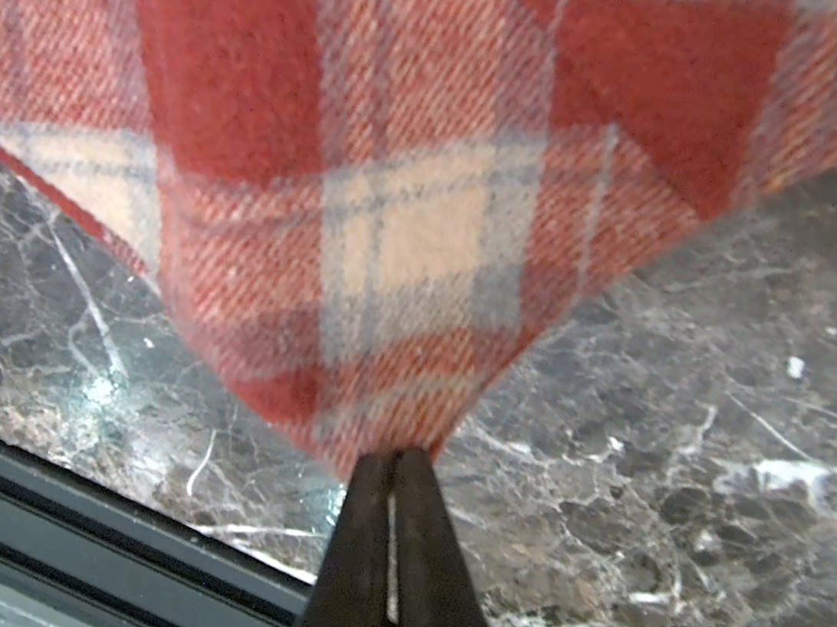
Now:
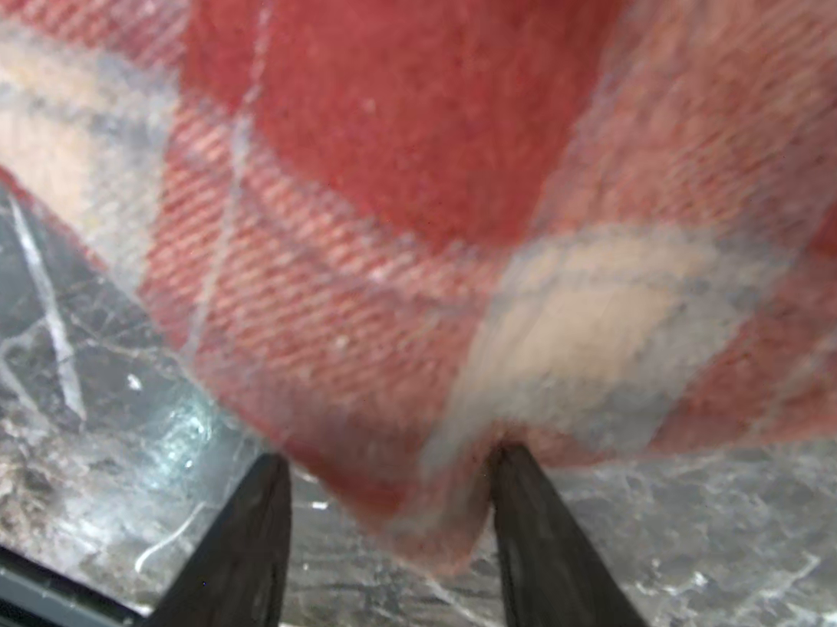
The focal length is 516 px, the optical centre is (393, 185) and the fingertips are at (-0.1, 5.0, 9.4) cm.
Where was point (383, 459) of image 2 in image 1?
[291, 344]
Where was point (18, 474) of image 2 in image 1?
[99, 426]
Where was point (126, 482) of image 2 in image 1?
[164, 421]
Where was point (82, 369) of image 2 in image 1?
[116, 339]
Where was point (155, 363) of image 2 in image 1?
[157, 326]
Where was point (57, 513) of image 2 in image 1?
[129, 453]
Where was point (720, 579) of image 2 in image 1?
[633, 440]
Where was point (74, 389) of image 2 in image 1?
[116, 355]
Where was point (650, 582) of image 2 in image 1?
[574, 453]
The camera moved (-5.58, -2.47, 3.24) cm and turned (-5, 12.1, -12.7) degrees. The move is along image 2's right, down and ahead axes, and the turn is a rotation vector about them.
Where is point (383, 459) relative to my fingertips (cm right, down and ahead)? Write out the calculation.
In image 1: (291, 344)
Lens distortion: small
Corrected for the turn = (291, 344) rotated by (5, -12.1, 12.7) degrees = (145, 266)
Parallax in x = 145 - 383 = -238 px
Pixels from centre = 145 - 393 = -248 px
Depth = (focal length · move right - pixels from centre · move ahead) / parallax = (516 · (-5.58) - (-248) · 3.24) / (-238) = (-2879.28 - (-803.52)) / (-238) = -2075.76 / (-238) = 8.7 cm
Right of the camera ≈ -0.2 cm
Down from the camera ≈ 4.4 cm
Offset = (right, down, depth) - fingertips = (-0.2, 4.4, 8.7) - (-0.1, 5.0, 9.4) = (-0.1, -0.6, -0.7) cm
Between the fingers? yes
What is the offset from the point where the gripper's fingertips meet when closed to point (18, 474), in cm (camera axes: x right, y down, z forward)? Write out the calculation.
In image 1: (99, 426)
Lens distortion: small
Corrected for the turn = (99, 426) rotated by (5, -12.1, 12.7) degrees = (-104, 318)
Parallax in y = 318 - 474 = -156 px
Pixels from centre = 318 - 185 = 133 px
Depth = (focal length · move down - pixels from centre · move ahead) / parallax = (516 · (-2.47) - 133 · 3.24) / (-156) = (-1274.52 - 430.92) / (-156) = -1705.44 / (-156) = 10.9 cm
Right of the camera ≈ -8.0 cm
Down from the camera ≈ 5.7 cm
Offset = (right, down, depth) - fingertips = (-8.0, 5.7, 10.9) - (-0.1, 5.0, 9.4) = (-7.9, 0.7, 1.5) cm
Between the fingers? no
